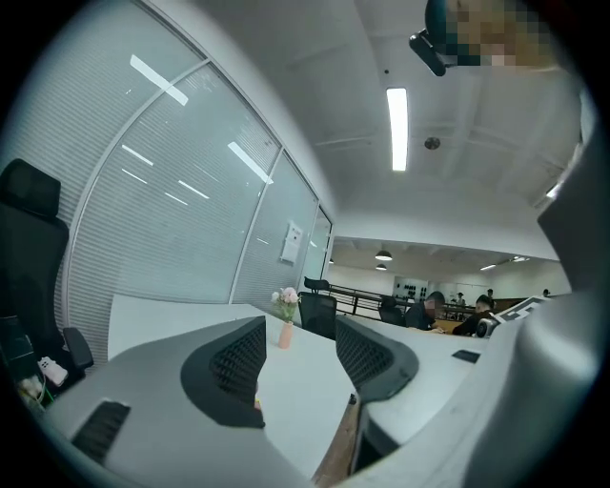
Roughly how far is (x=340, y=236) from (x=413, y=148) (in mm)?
2278

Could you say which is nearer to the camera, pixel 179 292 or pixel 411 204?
pixel 179 292

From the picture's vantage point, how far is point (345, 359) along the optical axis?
0.078m

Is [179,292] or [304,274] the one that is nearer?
[179,292]

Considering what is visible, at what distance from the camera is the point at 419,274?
4.609 meters

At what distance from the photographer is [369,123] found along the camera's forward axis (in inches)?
69.49

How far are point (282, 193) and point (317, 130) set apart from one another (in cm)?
160.2

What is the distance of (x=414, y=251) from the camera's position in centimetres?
492.5

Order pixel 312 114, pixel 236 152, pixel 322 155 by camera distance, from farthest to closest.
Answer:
1. pixel 322 155
2. pixel 312 114
3. pixel 236 152

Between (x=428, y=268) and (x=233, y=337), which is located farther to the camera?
(x=428, y=268)

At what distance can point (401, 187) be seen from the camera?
280.9 cm

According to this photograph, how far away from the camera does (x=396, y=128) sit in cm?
119.1

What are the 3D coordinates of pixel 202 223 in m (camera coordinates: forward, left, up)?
(0.842, 0.683, 0.138)

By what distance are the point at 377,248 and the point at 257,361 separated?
5702mm

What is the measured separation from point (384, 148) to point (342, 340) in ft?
10.014

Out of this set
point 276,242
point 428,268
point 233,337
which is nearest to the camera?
point 233,337

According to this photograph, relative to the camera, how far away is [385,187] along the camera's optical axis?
9.794 feet

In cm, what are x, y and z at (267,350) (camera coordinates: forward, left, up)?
(56.3, 17.1, -48.9)

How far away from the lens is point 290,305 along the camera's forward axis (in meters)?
0.704

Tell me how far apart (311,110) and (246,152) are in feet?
5.100

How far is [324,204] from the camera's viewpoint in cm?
257.6

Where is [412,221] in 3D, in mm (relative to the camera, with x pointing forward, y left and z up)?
(2536, -2205, 461)

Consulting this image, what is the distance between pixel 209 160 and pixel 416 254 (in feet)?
21.472
